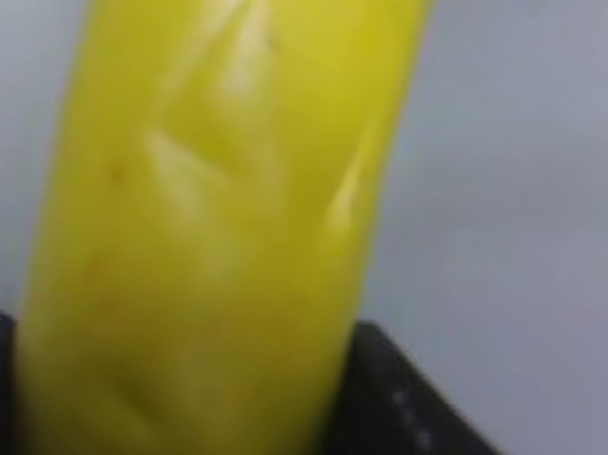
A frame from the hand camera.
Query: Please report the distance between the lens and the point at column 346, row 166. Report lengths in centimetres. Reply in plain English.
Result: From where the picture was taken, the point at column 346, row 166 is about 9.8cm away.
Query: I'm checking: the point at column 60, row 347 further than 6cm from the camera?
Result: yes
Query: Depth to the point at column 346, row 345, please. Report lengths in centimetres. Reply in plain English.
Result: From where the picture was taken, the point at column 346, row 345 is about 11.0cm away.
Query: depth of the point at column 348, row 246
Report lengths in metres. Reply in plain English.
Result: The point at column 348, row 246 lies at roughly 0.101m from the camera.
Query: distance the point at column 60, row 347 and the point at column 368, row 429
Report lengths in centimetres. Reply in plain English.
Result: The segment joining the point at column 60, row 347 and the point at column 368, row 429 has a length of 2.8cm.
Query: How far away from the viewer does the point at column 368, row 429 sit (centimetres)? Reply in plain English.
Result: The camera is separated from the point at column 368, row 429 by 10.1cm.
